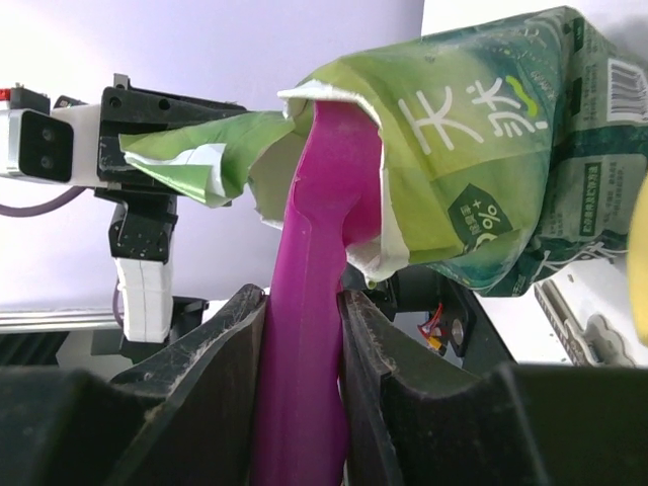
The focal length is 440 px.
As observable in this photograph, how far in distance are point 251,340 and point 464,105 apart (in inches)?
5.30

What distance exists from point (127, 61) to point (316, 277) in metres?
0.691

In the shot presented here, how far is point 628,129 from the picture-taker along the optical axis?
8.23 inches

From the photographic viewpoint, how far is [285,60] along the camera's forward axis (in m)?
0.696

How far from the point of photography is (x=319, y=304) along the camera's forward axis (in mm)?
123

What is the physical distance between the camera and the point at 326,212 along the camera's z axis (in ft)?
0.498

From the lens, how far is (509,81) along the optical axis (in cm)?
18.7

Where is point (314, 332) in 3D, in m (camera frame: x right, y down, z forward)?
(-0.003, 0.024, 0.117)

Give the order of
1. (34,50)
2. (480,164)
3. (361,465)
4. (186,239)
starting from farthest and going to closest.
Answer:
(186,239) > (34,50) > (480,164) > (361,465)

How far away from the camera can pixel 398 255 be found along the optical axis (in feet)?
0.538

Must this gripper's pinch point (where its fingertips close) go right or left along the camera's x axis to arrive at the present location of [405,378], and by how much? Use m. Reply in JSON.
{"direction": "right", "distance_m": 0.020}

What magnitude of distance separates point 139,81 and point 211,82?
4.52 inches

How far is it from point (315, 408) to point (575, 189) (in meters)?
0.179

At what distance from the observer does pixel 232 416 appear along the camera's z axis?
3.16 inches

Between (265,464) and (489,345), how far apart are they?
0.412 meters

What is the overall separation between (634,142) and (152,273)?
439 mm

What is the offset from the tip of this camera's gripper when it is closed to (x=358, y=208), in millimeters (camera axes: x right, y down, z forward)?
(20, -30, 11)

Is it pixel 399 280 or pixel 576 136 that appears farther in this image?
pixel 399 280

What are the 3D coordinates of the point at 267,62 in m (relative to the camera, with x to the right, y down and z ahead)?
(-0.090, -0.290, 0.695)

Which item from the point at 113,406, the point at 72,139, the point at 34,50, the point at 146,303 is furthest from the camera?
the point at 34,50

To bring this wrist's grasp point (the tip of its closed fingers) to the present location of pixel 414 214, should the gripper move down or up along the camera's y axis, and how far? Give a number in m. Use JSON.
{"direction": "up", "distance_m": 0.029}

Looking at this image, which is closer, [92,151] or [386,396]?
[386,396]

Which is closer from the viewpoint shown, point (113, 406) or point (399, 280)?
point (113, 406)

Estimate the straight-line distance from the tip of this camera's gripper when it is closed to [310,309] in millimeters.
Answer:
28

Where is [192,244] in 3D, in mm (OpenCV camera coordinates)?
(-258, 3, 851)

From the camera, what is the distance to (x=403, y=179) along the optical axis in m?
0.169

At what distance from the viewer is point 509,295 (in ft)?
0.803
